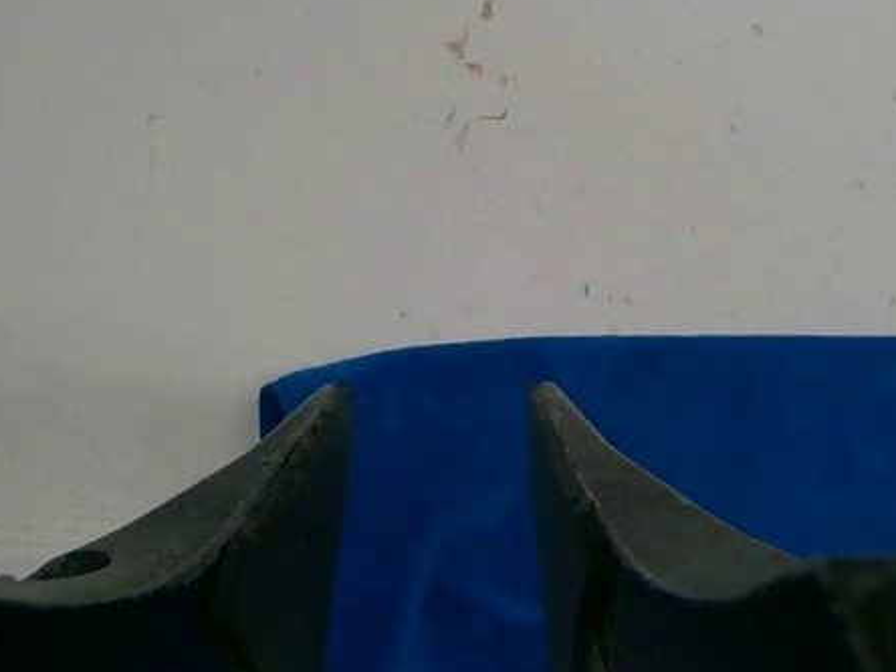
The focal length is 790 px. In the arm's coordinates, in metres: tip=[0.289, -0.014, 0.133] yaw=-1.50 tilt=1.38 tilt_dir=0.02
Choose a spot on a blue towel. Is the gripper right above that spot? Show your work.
Blue towel: at (824, 444)
Going straight down, the gripper lands at: (354, 528)
Error right in the image ≈ 0.183 m
Error up in the image ≈ 0.042 m
Image right, in the arm's axes = (cos(yaw), sin(yaw)) = (cos(-1.50), sin(-1.50)) = (0.071, -0.997)
Image up, in the arm's axes = (-sin(yaw), cos(yaw)) = (0.997, 0.071)
Move = error right * image right + error up * image up = 0.183 * (0.071, -0.997) + 0.042 * (0.997, 0.071) = (0.055, -0.179) m
Goal = tip + move = (0.289, -0.014) + (0.055, -0.179) = (0.344, -0.193) m
Distance to move = sqrt(0.055^2 + (-0.179)^2) = 0.187 m
Lined up (within 0.02 m)? 0.187 >= 0.02, so no
